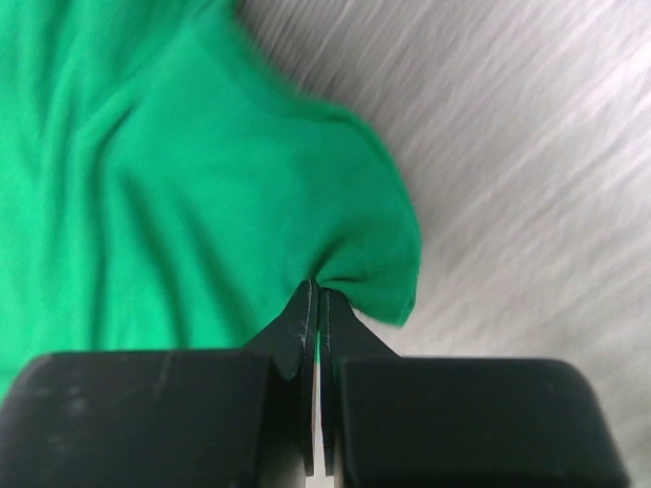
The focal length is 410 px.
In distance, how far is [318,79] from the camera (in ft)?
0.421

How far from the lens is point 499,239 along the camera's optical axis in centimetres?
13.6

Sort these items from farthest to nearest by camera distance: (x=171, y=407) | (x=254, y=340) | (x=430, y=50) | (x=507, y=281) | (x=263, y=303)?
(x=263, y=303)
(x=507, y=281)
(x=430, y=50)
(x=254, y=340)
(x=171, y=407)

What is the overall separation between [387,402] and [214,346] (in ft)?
0.576

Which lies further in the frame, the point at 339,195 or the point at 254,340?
the point at 339,195

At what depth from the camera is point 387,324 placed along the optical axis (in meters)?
0.164

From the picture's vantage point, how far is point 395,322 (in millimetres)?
160

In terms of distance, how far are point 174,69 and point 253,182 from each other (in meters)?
0.047

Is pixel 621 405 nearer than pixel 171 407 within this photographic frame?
No

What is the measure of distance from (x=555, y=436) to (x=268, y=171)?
13.0 cm

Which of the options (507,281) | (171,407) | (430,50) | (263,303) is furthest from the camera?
(263,303)

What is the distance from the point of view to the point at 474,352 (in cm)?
16.0

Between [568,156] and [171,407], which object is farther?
[568,156]

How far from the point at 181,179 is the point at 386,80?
89mm

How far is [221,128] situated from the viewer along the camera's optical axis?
0.146 metres

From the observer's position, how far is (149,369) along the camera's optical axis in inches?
1.35

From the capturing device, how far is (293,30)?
0.406 ft

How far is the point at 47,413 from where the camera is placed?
3.2cm

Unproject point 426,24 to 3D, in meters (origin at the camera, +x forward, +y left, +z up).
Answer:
(0.113, -0.028, 0.061)

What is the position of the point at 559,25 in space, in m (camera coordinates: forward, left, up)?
(0.104, -0.061, 0.057)

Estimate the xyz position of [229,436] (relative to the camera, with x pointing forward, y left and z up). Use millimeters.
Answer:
(32, 8, -15)

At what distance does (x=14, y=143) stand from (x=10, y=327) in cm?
13.2

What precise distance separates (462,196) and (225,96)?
0.087 metres
